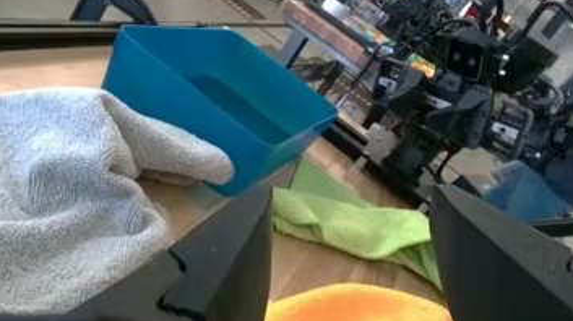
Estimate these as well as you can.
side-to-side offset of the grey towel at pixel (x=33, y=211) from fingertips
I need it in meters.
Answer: 0.178 m left, roughly.
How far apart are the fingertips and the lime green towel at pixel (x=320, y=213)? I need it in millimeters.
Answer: 420 mm from the fingertips.
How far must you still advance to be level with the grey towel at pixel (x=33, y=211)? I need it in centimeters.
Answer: 17.9 cm more.
